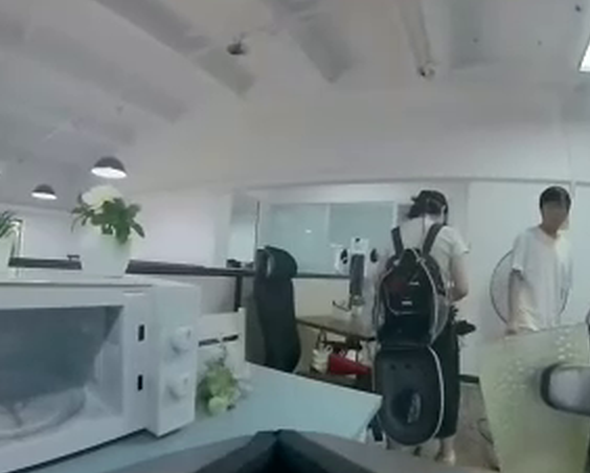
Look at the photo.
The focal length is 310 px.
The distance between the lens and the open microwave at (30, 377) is 17.3 inches.
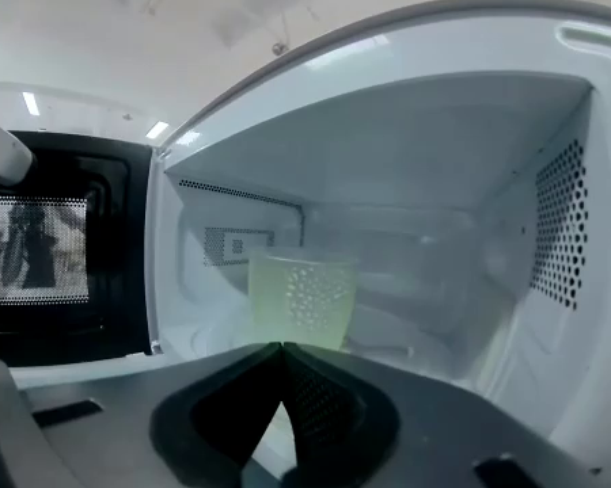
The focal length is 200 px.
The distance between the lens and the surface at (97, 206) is 5.6 inches.
